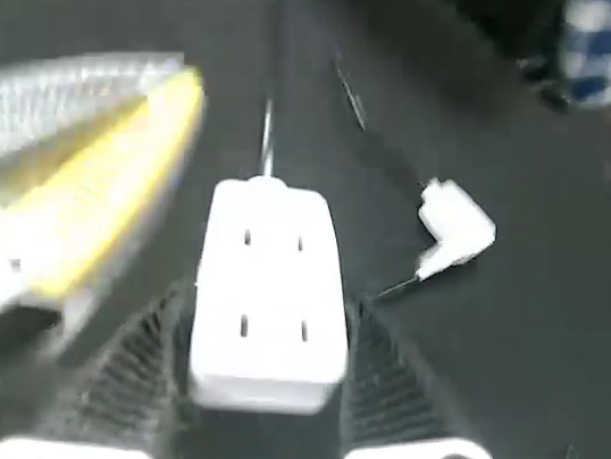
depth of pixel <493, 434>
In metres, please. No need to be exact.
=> It's about 0.35 metres away.
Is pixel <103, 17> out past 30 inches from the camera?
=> Nope
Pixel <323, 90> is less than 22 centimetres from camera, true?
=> Nope
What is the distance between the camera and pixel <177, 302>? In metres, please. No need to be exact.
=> Approximately 0.11 metres.
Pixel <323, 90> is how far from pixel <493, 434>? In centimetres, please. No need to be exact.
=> Approximately 27 centimetres.
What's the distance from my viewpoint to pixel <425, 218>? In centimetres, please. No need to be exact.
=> Pixel <425, 218> sits about 38 centimetres away.
